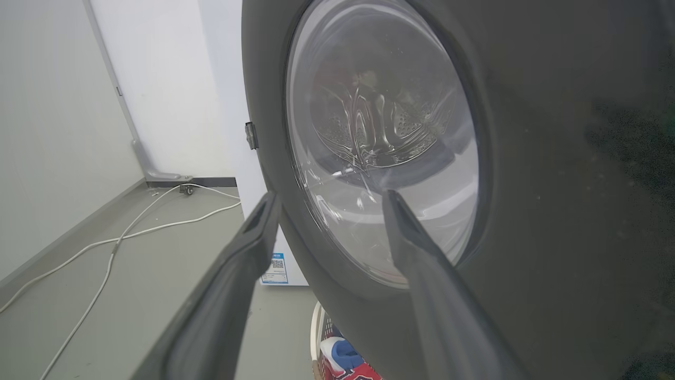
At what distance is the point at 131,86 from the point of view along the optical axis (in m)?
1.012

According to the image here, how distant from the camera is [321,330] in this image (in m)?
0.452

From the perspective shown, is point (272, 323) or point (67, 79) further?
point (67, 79)

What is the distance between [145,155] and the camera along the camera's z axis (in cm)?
115.0

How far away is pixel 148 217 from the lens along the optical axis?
1031 mm

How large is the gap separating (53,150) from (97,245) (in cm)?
35.0

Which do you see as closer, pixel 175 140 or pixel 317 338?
pixel 317 338

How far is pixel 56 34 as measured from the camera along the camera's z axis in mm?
760

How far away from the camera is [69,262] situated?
0.813 metres

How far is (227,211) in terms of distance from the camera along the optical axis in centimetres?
104.2

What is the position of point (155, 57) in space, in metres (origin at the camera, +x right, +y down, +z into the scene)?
(-0.681, -0.478, 0.951)

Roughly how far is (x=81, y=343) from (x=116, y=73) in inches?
37.62

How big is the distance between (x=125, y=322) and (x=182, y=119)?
2.516 ft

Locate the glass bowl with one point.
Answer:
(381,137)

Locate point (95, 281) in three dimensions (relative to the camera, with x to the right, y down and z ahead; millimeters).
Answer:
(-721, 295, 743)

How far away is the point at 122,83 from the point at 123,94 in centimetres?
4.5

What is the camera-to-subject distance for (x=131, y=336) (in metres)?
0.597

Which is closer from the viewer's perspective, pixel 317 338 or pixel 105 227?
pixel 317 338
